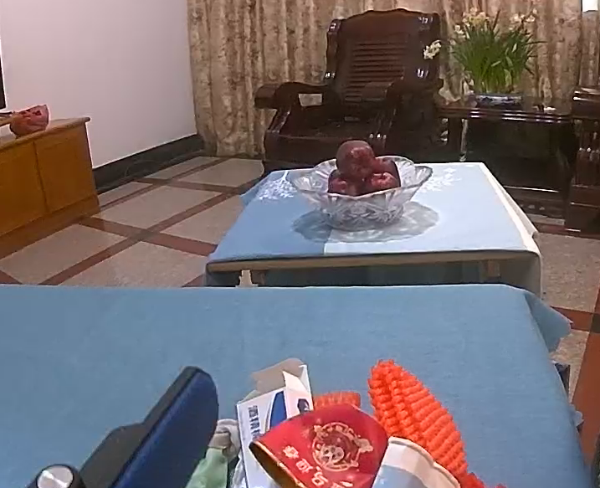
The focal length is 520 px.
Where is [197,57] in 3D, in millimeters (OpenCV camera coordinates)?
(-906, -1500, 4013)

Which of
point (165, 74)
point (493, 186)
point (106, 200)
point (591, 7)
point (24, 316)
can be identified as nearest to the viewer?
point (24, 316)

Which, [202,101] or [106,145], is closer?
[106,145]

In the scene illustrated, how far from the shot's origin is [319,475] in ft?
1.107

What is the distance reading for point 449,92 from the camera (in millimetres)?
2837

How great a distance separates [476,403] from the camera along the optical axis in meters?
0.475

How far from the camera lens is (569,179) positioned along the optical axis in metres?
2.015

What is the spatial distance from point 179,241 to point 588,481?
7.424ft

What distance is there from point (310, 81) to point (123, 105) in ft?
4.635

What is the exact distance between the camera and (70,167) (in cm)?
294.2

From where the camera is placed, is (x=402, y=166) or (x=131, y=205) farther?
(x=131, y=205)

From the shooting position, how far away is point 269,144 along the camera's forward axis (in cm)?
277.6

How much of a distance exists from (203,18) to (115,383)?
150.86 inches

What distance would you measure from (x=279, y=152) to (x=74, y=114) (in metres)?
1.612

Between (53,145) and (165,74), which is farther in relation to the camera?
(165,74)

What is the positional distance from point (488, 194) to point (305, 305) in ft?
1.827

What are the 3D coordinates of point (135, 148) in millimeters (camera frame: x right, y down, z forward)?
(-1286, -704, 3782)

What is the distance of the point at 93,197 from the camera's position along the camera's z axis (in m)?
3.107

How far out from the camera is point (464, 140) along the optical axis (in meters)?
2.550

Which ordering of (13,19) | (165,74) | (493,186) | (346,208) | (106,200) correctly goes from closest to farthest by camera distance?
(346,208), (493,186), (13,19), (106,200), (165,74)

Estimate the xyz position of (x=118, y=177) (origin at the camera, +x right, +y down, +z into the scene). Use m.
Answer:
(-1.371, -0.475, 3.653)

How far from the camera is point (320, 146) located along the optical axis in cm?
258.3

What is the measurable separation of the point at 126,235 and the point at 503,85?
6.655 ft
